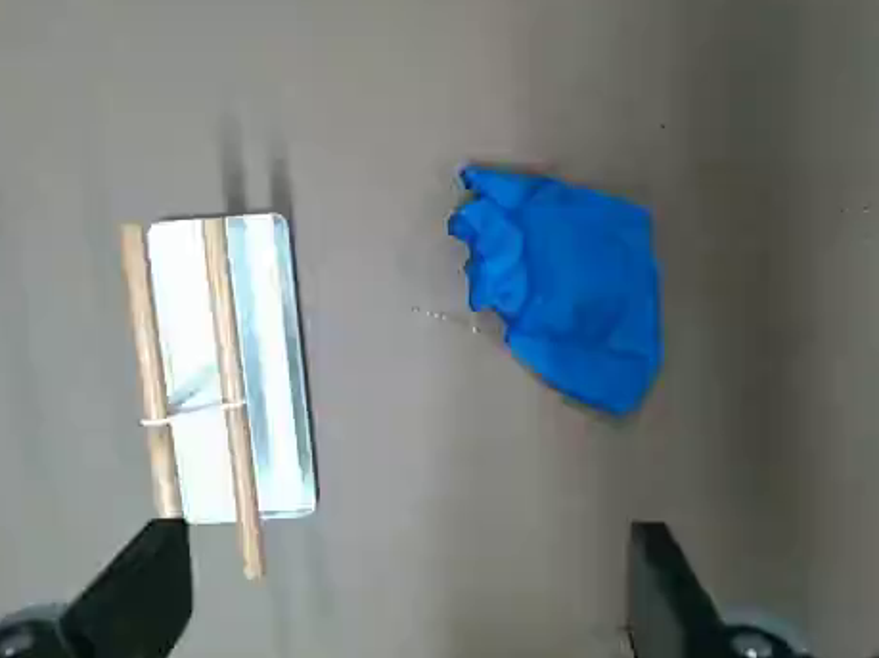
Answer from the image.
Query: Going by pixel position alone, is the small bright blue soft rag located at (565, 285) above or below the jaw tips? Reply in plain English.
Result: The small bright blue soft rag located at (565, 285) appears above the jaw tips in the picture.
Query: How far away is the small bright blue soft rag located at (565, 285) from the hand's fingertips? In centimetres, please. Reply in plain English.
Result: About 40.7 centimeters from the small bright blue soft rag located at (565, 285).
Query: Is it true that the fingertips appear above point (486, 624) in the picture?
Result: Yes.
